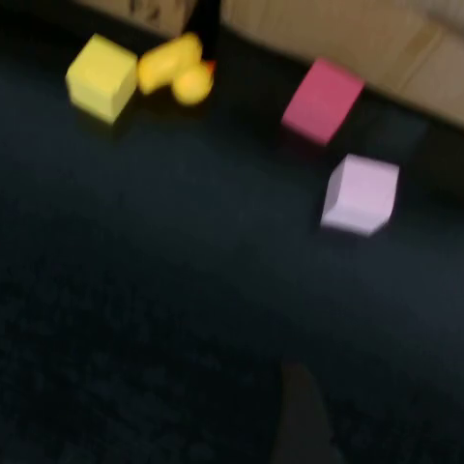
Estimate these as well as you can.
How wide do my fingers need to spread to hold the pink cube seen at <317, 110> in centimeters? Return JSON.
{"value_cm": 3.9}
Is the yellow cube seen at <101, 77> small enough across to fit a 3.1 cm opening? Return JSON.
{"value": false}
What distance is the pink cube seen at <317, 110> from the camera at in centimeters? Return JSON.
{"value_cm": 42.9}
